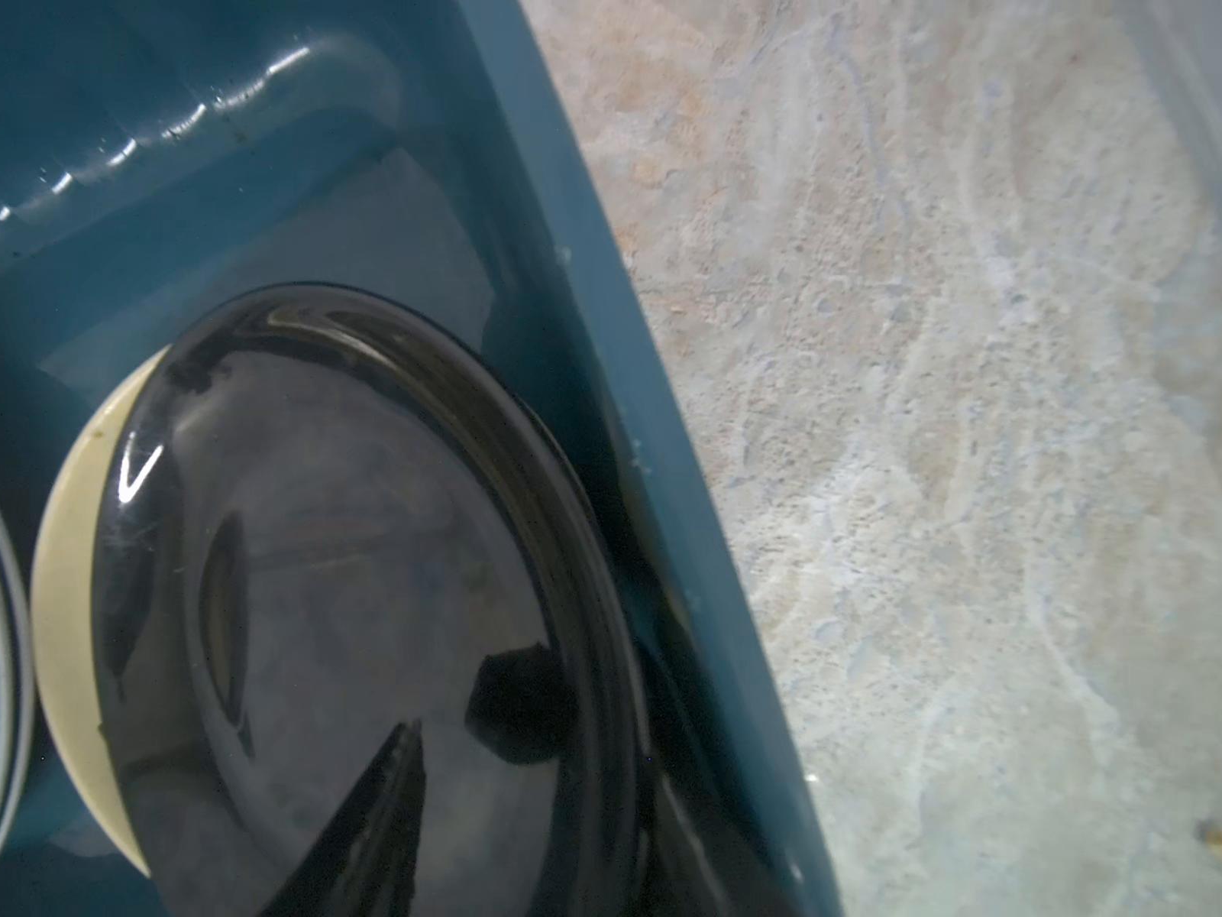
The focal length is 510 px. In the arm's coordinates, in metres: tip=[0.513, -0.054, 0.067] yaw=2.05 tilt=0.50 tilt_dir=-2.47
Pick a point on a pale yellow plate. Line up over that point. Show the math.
Pale yellow plate: pixel (72, 555)
Going straight down, the gripper lands at: (556, 656)
Error right in the picture ~ -0.125 m
Error up in the picture ~ 0.028 m
Picture right, in the arm's axes = (cos(yaw), sin(yaw)) = (cos(2.05), sin(2.05)) = (-0.461, 0.887)
Picture up, in the arm's axes = (-sin(yaw), cos(yaw)) = (-0.887, -0.461)
Move = error right * picture right + error up * picture up = -0.125 * (-0.461, 0.887) + 0.028 * (-0.887, -0.461) = (0.033, -0.124) m
Goal = tip + move = (0.513, -0.054) + (0.033, -0.124) = (0.546, -0.178) m
Length of the move = sqrt(0.033**2 + (-0.124)**2) = 0.128 m
Lined up to begin with (within 0.02 m)? 0.128 >= 0.02, so no
